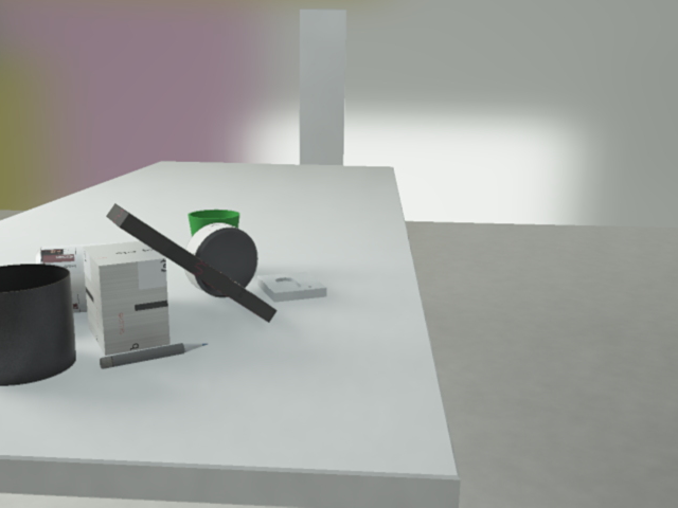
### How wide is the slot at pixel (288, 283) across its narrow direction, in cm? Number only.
2.4

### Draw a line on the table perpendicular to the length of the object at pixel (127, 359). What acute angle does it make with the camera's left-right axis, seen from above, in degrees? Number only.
59

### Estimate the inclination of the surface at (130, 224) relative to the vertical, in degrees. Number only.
0

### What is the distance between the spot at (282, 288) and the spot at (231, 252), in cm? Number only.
7.3

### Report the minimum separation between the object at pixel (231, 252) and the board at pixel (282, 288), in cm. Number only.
1.5

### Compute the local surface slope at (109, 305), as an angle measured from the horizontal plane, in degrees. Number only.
90

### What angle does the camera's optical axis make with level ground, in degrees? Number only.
14

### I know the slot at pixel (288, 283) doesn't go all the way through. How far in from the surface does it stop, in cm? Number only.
0.5

